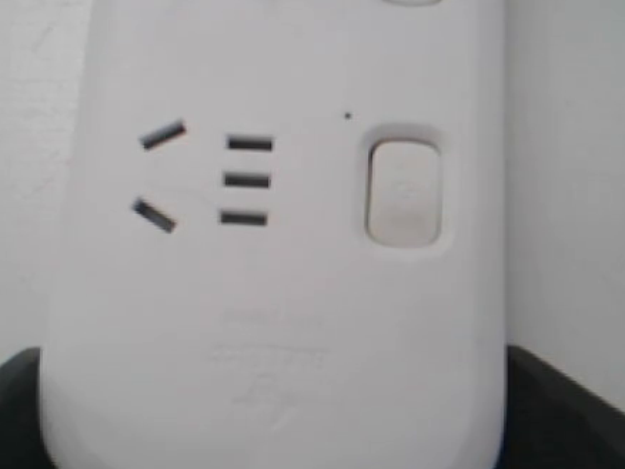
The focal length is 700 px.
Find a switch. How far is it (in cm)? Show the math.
Pixel: (405, 178)
Opposite edges: (404, 141), (404, 247)
Apparent span = 247 − 141 = 106 px
True span ≈ 1.7 cm
Depth = focal length × true span / apparent span = 700 × 1.7 / 106 = 11.2 cm
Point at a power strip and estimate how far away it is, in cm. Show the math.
Pixel: (276, 342)
Opposite edges: (66, 227), (501, 227)
Apparent span = 501 − 66 = 435 px
True span ≈ 6.8 cm
Depth = focal length × true span / apparent span = 700 × 6.8 / 435 = 10.9 cm
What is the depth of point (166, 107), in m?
0.112
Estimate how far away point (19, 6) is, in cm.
15.5
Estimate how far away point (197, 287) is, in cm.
10.5
